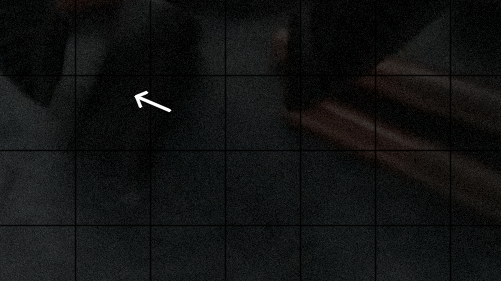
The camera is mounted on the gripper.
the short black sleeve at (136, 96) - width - 17mm
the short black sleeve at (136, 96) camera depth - 108mm
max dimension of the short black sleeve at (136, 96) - 33mm
